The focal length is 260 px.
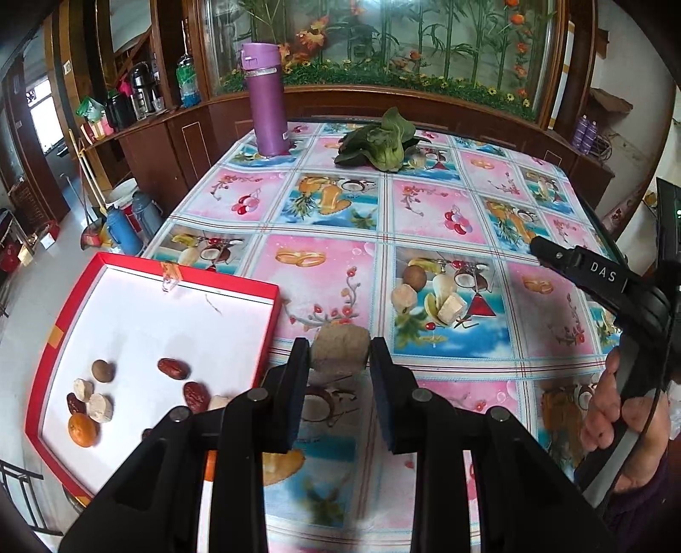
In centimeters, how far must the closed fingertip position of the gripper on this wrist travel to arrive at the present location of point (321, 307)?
11.1

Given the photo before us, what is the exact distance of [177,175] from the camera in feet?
3.892

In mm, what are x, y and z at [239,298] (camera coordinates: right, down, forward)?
(-94, 18, 238)

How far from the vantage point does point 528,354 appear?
202mm

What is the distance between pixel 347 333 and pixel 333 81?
1.282 m

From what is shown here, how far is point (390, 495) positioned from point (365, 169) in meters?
0.422

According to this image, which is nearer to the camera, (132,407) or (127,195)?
(132,407)

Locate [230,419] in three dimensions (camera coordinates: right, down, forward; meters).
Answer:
(-0.032, 0.041, 0.065)

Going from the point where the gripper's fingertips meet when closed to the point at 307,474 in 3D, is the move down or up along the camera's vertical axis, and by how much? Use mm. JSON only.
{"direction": "down", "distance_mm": 105}

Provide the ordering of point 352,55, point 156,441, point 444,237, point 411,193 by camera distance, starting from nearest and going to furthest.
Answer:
point 156,441 → point 444,237 → point 411,193 → point 352,55

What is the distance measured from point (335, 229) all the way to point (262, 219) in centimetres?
9.6

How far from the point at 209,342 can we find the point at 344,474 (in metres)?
0.157

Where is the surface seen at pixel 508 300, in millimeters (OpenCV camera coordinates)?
(186, 22, 242)

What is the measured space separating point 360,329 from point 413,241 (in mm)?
199

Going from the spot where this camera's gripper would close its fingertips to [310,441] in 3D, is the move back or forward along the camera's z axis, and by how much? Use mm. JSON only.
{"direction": "forward", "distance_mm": 36}

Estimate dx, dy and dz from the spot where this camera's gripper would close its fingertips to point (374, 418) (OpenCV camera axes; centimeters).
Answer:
(2.8, 7.0, 4.7)

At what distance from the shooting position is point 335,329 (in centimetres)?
12.3

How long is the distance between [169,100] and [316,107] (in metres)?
0.838

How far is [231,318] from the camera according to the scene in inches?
8.86

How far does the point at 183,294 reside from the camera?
23.5 cm

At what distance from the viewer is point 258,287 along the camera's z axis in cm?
22.3

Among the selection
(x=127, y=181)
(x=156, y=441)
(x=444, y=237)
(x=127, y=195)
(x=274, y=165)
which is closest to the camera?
(x=156, y=441)

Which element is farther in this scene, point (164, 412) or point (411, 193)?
point (411, 193)

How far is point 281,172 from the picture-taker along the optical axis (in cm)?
39.4

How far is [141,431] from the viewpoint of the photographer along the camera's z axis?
0.145 metres

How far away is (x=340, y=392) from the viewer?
0.191 metres

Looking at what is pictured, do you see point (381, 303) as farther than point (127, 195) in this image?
No
